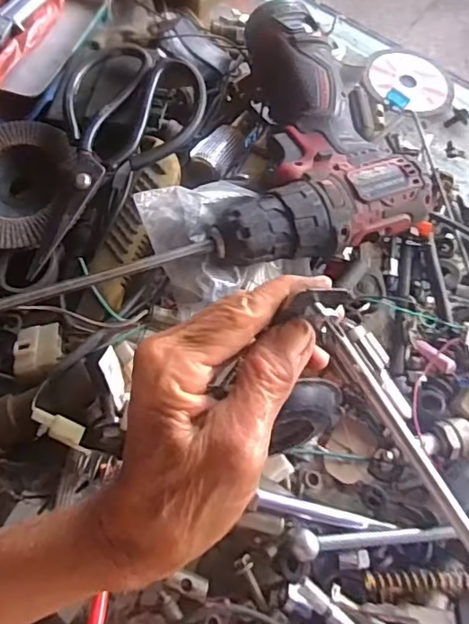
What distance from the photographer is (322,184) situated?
0.342 m

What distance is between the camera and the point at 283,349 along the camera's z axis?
242 mm

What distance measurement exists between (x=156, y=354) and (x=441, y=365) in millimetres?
221

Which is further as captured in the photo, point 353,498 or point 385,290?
point 385,290

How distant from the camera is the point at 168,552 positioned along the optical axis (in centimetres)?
23.4

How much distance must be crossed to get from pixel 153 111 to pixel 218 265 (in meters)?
0.119

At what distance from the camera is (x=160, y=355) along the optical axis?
0.230 metres

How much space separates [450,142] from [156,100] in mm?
244

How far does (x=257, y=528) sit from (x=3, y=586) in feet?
0.456

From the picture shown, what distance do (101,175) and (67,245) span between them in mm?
54

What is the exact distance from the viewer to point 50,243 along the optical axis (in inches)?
12.84

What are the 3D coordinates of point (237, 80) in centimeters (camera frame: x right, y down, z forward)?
(0.2, -20.0, 43.6)

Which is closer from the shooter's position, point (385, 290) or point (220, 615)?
point (220, 615)

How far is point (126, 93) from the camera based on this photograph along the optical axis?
354 mm

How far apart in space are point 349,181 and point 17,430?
0.250 m

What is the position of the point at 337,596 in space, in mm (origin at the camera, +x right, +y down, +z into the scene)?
(47, 138, 336)

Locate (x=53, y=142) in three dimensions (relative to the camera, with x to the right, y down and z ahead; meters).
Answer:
(-0.128, -0.121, 0.350)

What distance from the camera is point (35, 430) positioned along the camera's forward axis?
32.6 centimetres

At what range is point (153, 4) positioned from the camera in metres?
0.434

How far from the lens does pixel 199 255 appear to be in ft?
1.132
